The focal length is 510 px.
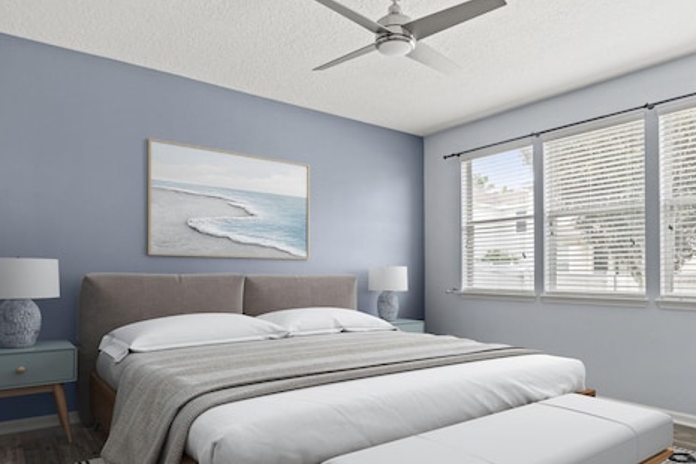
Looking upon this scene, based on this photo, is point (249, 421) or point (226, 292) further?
point (226, 292)

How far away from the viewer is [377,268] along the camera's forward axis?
4712 mm

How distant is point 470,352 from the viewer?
9.26 feet

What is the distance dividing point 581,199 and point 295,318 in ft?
8.08

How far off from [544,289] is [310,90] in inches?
101

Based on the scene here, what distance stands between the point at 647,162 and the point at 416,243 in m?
2.37

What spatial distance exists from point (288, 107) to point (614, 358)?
3361mm

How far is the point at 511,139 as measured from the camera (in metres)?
4.63

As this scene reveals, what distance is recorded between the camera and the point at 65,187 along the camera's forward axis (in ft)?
11.5

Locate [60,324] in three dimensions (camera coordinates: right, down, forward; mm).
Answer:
(-1894, 612, 3420)

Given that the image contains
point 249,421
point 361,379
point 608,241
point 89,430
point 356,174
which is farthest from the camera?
point 356,174

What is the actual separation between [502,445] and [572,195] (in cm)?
295

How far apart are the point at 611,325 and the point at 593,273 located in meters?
0.43

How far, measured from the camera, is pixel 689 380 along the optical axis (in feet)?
10.9

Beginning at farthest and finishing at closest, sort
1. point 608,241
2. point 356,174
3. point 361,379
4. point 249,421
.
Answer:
1. point 356,174
2. point 608,241
3. point 361,379
4. point 249,421

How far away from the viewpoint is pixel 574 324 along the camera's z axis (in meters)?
4.03

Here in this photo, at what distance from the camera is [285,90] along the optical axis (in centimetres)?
425

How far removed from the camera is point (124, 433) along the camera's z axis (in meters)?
2.23

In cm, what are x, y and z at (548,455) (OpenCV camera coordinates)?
(67, 75, 166)

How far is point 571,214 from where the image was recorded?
13.6ft

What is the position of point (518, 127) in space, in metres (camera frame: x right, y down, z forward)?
(1.54, -0.93, 4.59)

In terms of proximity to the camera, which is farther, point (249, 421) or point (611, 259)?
point (611, 259)

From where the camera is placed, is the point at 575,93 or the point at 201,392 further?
the point at 575,93
